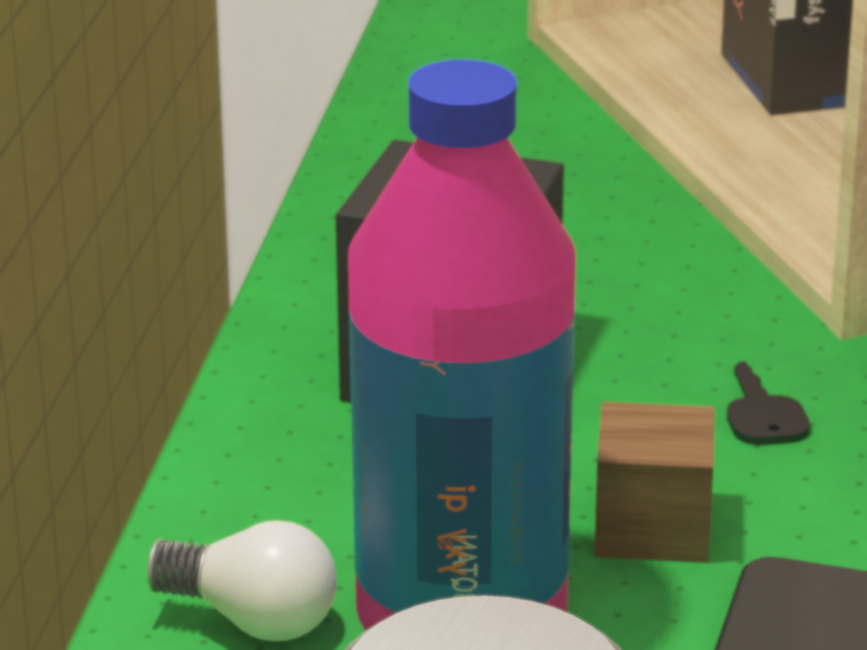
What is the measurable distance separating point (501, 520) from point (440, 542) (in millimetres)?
19

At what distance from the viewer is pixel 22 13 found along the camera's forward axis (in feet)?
3.588

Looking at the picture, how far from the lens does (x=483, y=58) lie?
123.2cm

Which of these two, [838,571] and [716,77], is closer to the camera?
[838,571]

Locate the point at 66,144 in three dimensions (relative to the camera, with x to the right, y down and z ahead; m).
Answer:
(-0.149, -0.074, 1.167)

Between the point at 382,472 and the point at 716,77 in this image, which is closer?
the point at 382,472

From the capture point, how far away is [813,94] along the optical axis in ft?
3.805

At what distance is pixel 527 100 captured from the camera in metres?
1.196

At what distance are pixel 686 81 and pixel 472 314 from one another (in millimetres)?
418

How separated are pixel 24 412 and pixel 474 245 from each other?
392 millimetres

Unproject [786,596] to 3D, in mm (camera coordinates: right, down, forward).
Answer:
(107, 82, 871)

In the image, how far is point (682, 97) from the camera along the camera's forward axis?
1177 mm

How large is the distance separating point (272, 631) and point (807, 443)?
8.35 inches

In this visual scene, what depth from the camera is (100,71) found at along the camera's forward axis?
1208 millimetres

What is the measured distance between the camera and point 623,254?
1078 millimetres

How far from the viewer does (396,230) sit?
0.801 m

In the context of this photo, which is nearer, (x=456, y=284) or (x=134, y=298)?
(x=456, y=284)
